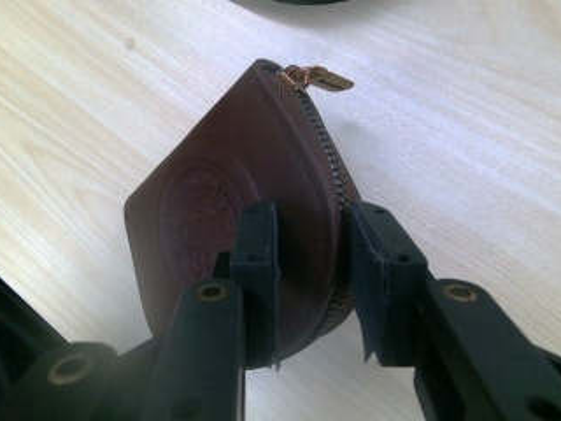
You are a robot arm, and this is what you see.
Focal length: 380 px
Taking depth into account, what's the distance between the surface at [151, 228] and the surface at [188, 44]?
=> around 9.7 cm
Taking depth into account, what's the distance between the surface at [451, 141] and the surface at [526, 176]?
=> around 3.3 cm
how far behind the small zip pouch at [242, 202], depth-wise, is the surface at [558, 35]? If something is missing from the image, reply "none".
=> around 4.5 cm
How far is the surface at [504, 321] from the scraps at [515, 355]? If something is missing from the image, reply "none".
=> none
